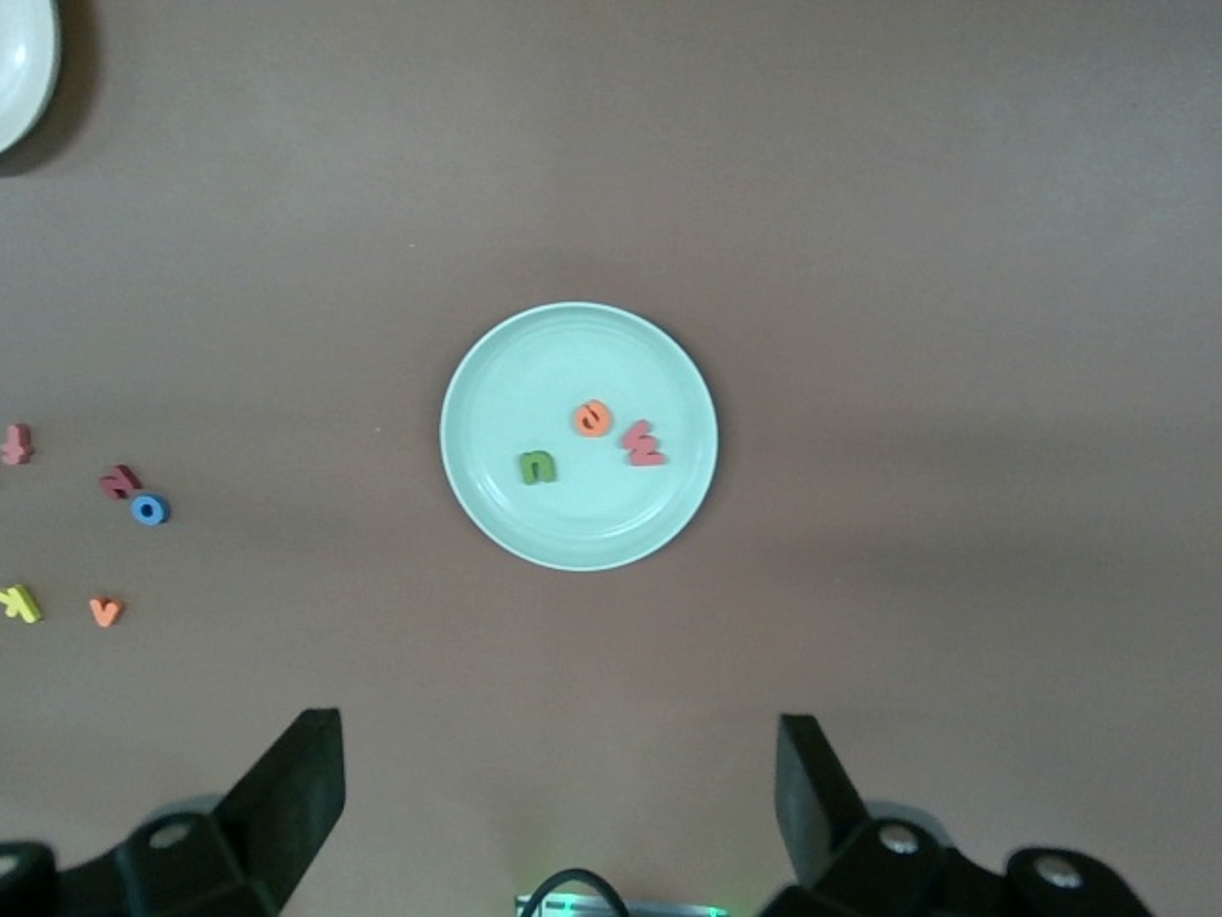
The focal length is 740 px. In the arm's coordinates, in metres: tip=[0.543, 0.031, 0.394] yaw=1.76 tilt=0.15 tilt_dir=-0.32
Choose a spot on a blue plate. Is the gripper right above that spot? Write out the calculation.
Blue plate: at (575, 507)
Going straight down, the gripper lands at: (632, 415)
Offset right in the picture ≈ -0.044 m
Offset up in the picture ≈ -0.072 m
Picture right, in the arm's axes = (cos(yaw), sin(yaw)) = (cos(1.76), sin(1.76)) = (-0.188, 0.982)
Picture up, in the arm's axes = (-sin(yaw), cos(yaw)) = (-0.982, -0.188)
Move = offset right · picture right + offset up · picture up = -0.044 · (-0.188, 0.982) + (-0.072) · (-0.982, -0.188) = (0.079, -0.030) m
Target = tip + move = (0.543, 0.031) + (0.079, -0.030) = (0.622, 0.001) m
Distance to move = √(0.079² + (-0.030)²) = 0.085 m
Lined up (within 0.02 m)? 0.085 ≥ 0.02, so no
